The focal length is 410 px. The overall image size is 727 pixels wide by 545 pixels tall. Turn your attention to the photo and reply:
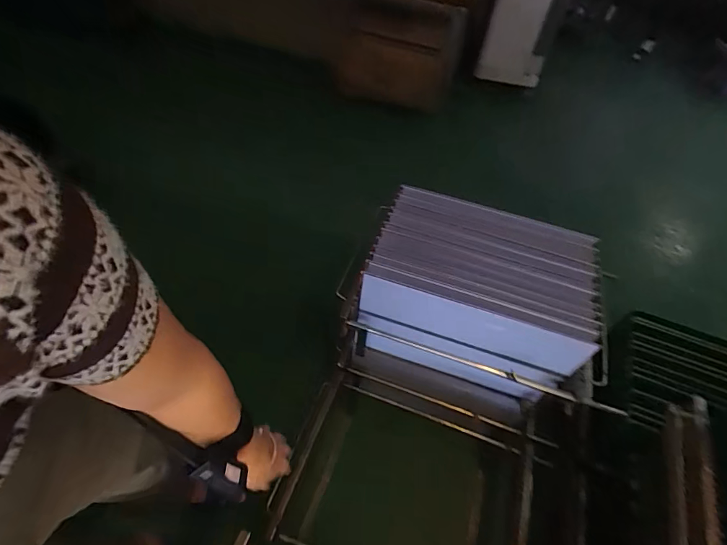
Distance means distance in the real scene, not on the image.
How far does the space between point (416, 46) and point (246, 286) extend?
43.87 inches

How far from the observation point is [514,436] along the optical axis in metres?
1.046

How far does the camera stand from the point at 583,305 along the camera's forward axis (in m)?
0.830

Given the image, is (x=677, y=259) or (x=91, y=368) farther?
(x=677, y=259)

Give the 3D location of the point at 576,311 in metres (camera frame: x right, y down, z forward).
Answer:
(0.424, 0.078, 0.816)

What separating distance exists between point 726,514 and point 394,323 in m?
0.597

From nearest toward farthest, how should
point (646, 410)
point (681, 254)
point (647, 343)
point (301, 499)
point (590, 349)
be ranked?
1. point (590, 349)
2. point (646, 410)
3. point (647, 343)
4. point (301, 499)
5. point (681, 254)

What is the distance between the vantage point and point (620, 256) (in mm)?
1939

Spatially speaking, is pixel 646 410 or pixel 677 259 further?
pixel 677 259

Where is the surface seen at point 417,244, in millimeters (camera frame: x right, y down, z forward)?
(117, -62, 894)

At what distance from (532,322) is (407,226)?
32.7 centimetres

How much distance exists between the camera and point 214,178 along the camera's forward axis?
4.542ft

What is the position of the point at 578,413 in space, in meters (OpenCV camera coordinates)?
(0.522, 0.342, 0.995)

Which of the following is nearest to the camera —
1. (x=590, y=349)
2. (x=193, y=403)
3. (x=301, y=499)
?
(x=193, y=403)

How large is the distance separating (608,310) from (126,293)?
224.1 cm

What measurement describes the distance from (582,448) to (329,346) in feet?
2.258

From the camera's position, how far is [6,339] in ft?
0.607

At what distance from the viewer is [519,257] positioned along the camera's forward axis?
89.9 centimetres

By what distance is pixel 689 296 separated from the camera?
5.504 feet

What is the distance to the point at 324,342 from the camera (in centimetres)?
120.3

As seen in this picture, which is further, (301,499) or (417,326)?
(301,499)

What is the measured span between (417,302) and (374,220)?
0.544m

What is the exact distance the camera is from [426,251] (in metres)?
0.889
